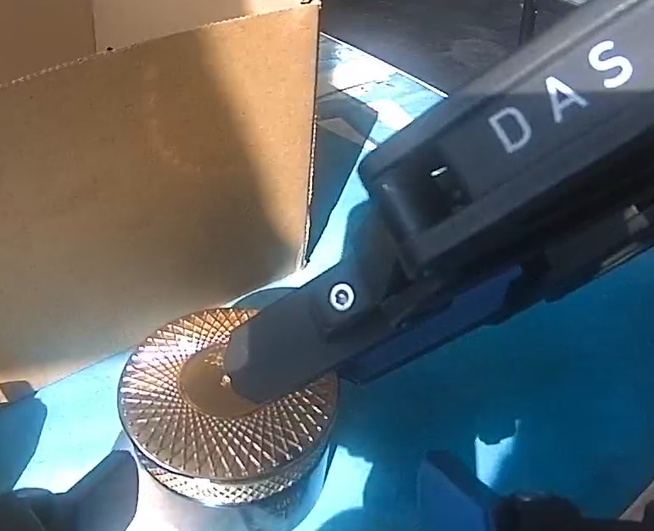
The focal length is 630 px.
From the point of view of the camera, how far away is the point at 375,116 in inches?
15.02

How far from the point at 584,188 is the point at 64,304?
15.6cm

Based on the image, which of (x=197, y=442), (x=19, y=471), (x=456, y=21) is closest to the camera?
(x=197, y=442)

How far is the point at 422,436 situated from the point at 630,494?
0.253 feet

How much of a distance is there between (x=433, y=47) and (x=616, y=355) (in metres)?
1.761

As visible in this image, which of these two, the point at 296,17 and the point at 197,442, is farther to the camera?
the point at 296,17

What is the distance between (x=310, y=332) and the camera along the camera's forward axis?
0.128 metres

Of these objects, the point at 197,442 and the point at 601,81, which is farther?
the point at 197,442

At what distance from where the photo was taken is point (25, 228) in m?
0.160

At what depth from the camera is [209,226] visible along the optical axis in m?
0.206

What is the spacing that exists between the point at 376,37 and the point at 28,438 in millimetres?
1854

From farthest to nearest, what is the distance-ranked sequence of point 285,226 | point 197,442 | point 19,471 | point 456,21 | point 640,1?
point 456,21, point 285,226, point 19,471, point 197,442, point 640,1

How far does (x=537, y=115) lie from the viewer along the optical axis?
7.6 centimetres

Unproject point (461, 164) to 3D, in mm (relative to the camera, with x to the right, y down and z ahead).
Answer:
(18, -14, 83)

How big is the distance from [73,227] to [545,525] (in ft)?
0.471

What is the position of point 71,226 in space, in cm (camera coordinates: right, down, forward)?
(-7.2, -1.2, 17.0)

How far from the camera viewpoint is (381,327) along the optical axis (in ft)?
0.392

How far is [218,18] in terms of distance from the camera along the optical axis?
0.243 meters

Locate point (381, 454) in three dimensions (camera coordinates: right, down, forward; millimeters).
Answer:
(18, 60, 197)

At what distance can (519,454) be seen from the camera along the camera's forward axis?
0.200 m

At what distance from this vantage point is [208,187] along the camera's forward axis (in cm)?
19.6

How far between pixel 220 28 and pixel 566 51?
4.59 inches
